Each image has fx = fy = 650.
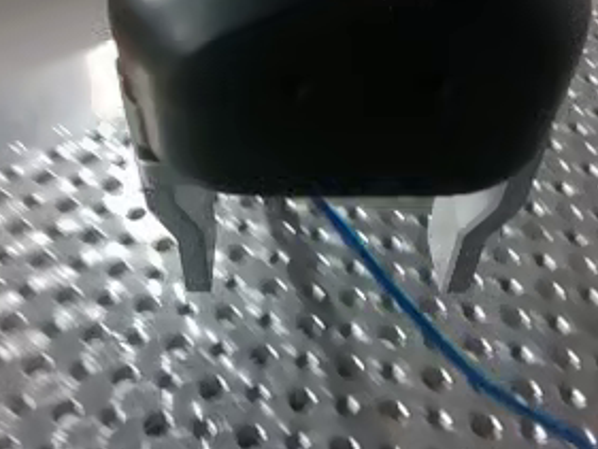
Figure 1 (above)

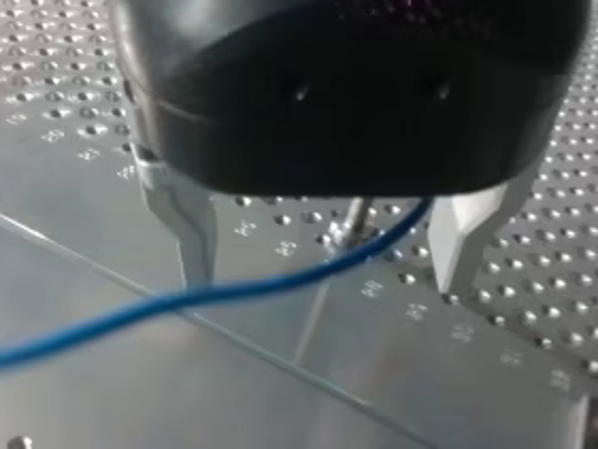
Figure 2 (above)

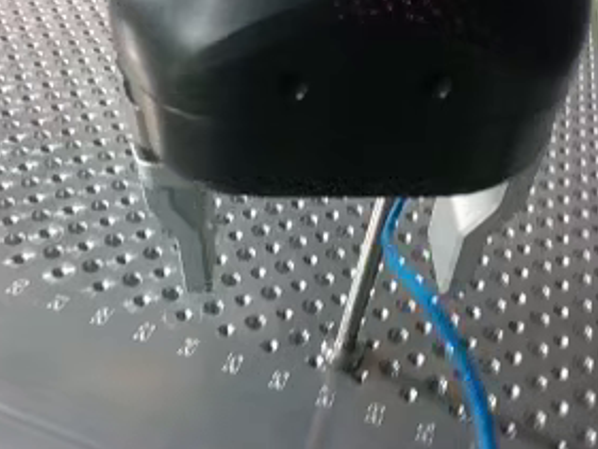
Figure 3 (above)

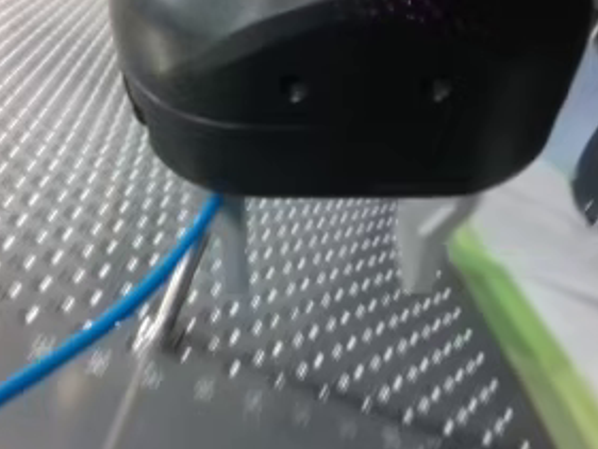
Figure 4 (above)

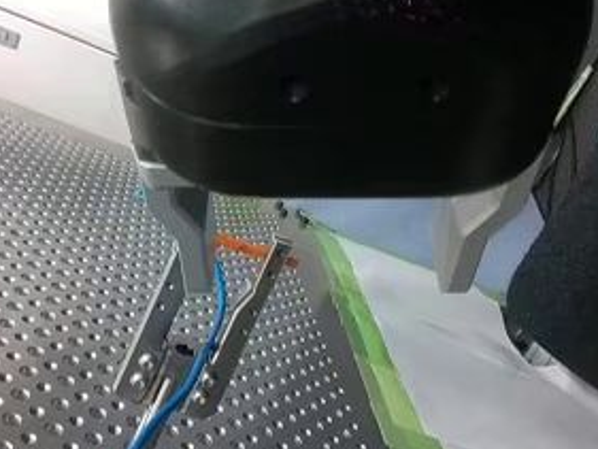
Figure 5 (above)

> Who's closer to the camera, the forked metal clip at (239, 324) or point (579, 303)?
the forked metal clip at (239, 324)
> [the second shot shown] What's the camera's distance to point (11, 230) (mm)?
247 millimeters
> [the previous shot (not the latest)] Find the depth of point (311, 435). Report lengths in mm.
243 millimeters
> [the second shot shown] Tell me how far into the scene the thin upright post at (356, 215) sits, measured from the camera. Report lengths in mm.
275 millimeters
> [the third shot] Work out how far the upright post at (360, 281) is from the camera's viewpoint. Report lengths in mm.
241 millimeters
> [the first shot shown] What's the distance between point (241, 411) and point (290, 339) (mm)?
31 millimeters
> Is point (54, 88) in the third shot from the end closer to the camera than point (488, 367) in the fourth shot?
no
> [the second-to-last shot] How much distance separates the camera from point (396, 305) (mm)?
359 millimeters
